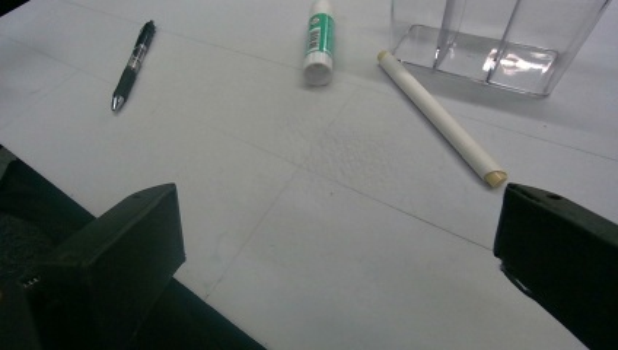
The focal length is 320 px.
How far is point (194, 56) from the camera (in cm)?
33.4
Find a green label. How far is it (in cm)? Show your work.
Pixel: (321, 37)
Edge pixels: (308, 33), (332, 35)
Apparent size = sqrt((332 - 308)^2 + (35 - 33)^2) = 24 px
Physical size: about 2.2 cm
Distance = focal length * physical size / apparent size = 320 * 2.2 / 24 = 29.3 cm
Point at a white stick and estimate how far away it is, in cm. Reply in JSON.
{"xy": [475, 156], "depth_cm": 20.5}
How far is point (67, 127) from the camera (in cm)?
30.3
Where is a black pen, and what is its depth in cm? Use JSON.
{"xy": [146, 32], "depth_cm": 36.1}
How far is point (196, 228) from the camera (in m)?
0.221
